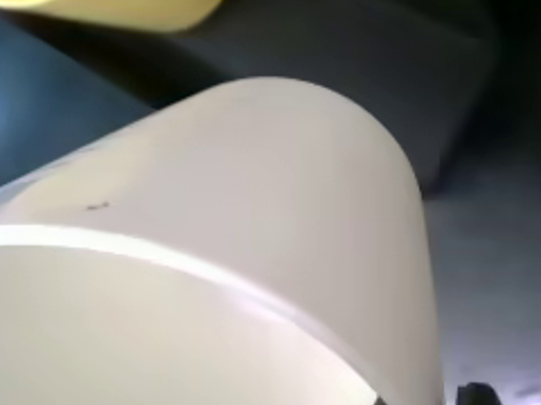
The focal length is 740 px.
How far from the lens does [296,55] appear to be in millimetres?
282

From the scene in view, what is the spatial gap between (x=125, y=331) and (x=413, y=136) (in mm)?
151

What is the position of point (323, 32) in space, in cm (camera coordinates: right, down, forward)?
(2.0, -6.4, 27.7)

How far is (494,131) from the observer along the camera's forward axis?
0.824 ft

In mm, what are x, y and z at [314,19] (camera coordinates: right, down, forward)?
(17, -69, 279)

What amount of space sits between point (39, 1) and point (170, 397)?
0.135 m

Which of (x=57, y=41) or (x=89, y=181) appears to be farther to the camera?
(x=57, y=41)

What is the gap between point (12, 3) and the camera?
0.749 ft

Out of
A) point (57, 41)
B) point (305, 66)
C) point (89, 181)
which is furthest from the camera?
point (57, 41)

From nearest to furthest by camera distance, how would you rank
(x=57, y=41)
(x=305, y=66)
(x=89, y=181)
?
(x=89, y=181), (x=305, y=66), (x=57, y=41)

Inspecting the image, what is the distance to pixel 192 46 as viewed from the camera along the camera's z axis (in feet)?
0.984

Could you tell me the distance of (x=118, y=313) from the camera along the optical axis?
0.459ft

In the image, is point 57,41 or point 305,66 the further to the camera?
point 57,41

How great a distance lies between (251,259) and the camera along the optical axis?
73 mm

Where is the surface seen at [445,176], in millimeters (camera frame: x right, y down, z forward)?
(63, -9, 260)

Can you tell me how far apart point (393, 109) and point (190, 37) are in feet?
0.289

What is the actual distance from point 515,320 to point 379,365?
0.193 m

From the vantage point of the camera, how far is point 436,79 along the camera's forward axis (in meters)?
0.259

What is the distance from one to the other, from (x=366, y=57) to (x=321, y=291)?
206 mm

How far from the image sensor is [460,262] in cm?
25.7

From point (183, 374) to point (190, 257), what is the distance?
7.7 cm

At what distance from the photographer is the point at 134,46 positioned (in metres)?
0.312
